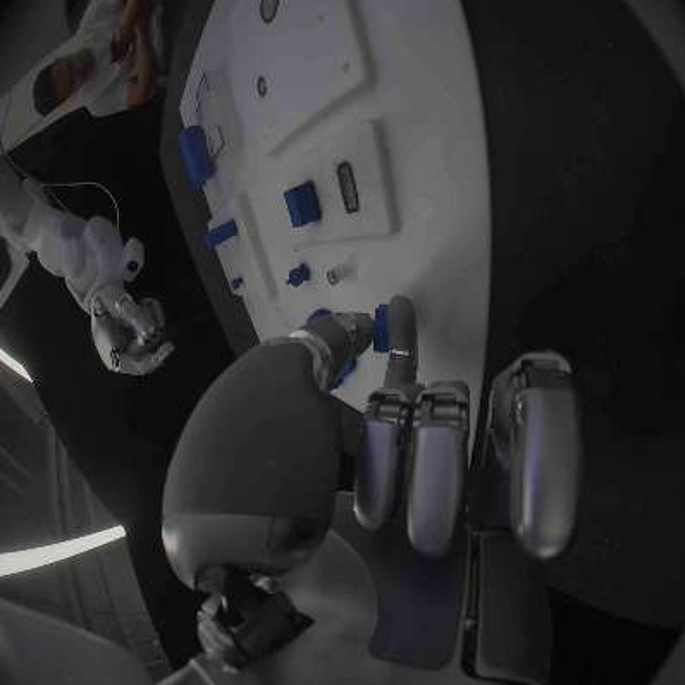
I want to know how far point (417,202) is from the camera.
(A) 7 inches
(B) 4 inches
(B)
I want to know how far point (450,162) is from the camera.
(A) 17 inches
(B) 4 inches
(C) 2 inches
(D) 8 inches
(B)
I want to know how far point (474,253) is from the camera.
(A) 4 inches
(B) 7 inches
(A)
I want to know how far point (370,123) is from the camera.
(A) 4 inches
(B) 2 inches
(C) 3 inches
(A)
